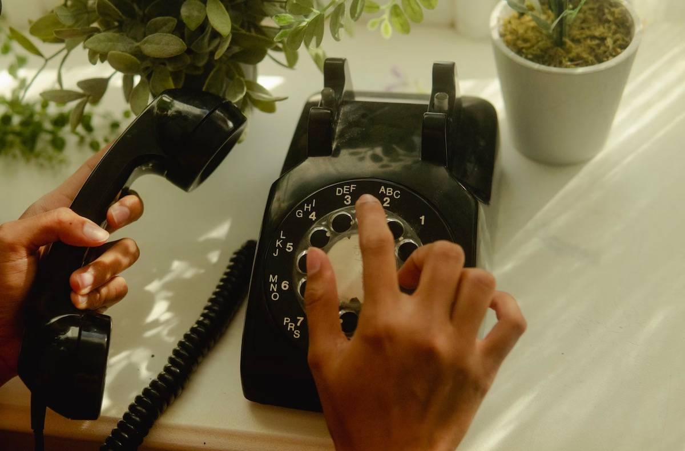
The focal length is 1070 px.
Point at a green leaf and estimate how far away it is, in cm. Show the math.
Pixel: (110, 43)
Endpoints: (85, 41), (135, 44)
Span in the image = sqrt((135 - 85)^2 + (44 - 41)^2) = 50 px
Physical span: about 3.5 cm
Depth = focal length * physical span / span in the image = 1070 * 3.5 / 50 = 74.9 cm
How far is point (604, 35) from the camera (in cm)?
77.3
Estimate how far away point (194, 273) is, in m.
0.806
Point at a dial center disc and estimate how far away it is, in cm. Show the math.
Pixel: (347, 269)
Endpoints: (345, 236), (349, 303)
Span in the image = sqrt((349 - 345)^2 + (303 - 236)^2) = 67 px
Physical span: about 4.3 cm
Depth = focal length * physical span / span in the image = 1070 * 4.3 / 67 = 68.7 cm
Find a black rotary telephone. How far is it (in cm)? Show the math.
Pixel: (325, 195)
Endpoints: (243, 389), (454, 66)
Span in the image = sqrt((454 - 243)^2 + (389 - 66)^2) = 386 px
Physical span: about 26.0 cm
Depth = focal length * physical span / span in the image = 1070 * 26.0 / 386 = 72.1 cm
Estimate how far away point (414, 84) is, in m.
0.922
